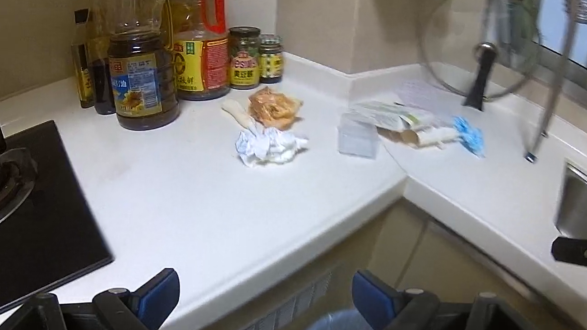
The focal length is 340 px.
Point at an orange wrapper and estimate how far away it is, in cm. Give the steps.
Location: (273, 108)
Endpoints: (248, 99), (296, 119)
Apparent span = √((296 − 248)² + (119 − 99)²) = 52 px
Real span ≈ 8.3 cm
Depth = focal length × real span ÷ apparent span = 340 × 8.3 ÷ 52 = 54.3 cm
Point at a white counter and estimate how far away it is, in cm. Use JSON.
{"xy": [194, 200], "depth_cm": 38.3}
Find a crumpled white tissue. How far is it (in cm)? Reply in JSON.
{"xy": [268, 147], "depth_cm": 42.3}
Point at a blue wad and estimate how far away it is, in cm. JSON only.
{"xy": [470, 135], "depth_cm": 51.1}
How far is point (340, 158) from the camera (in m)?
0.468
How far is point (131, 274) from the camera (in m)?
0.292
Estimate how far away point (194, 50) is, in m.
0.547
